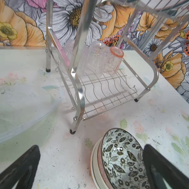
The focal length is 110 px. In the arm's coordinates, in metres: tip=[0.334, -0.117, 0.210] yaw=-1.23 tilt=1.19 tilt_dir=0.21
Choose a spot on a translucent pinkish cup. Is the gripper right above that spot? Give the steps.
Translucent pinkish cup: at (115, 60)
Going straight down, the gripper lands at: (63, 173)
Gap right in the image ≈ 0.124 m
Gap up in the image ≈ 0.306 m
Image right, in the arm's axes = (cos(yaw), sin(yaw)) = (cos(-1.23), sin(-1.23)) = (0.334, -0.942)
Image up, in the arm's axes = (-sin(yaw), cos(yaw)) = (0.942, 0.334)
Move = gap right * image right + gap up * image up = 0.124 * (0.334, -0.942) + 0.306 * (0.942, 0.334) = (0.330, -0.015) m
Goal = tip + move = (0.334, -0.117) + (0.330, -0.015) = (0.664, -0.132) m
Length of the move = sqrt(0.330^2 + (-0.015)^2) = 0.330 m
Lined up (within 0.02 m)? 0.330 >= 0.02, so no
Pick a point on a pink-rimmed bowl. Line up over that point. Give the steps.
Pink-rimmed bowl: at (99, 163)
Going straight down, the gripper lands at: (63, 173)
Gap right in the image ≈ 0.052 m
Gap up in the image ≈ 0.008 m
Image right, in the arm's axes = (cos(yaw), sin(yaw)) = (cos(-1.23), sin(-1.23)) = (0.334, -0.942)
Image up, in the arm's axes = (-sin(yaw), cos(yaw)) = (0.942, 0.334)
Move = gap right * image right + gap up * image up = 0.052 * (0.334, -0.942) + 0.008 * (0.942, 0.334) = (0.025, -0.046) m
Goal = tip + move = (0.334, -0.117) + (0.025, -0.046) = (0.359, -0.163) m
Length of the move = sqrt(0.025^2 + (-0.046)^2) = 0.052 m
Lined up before moving (within 0.02 m)? 0.052 >= 0.02, so no
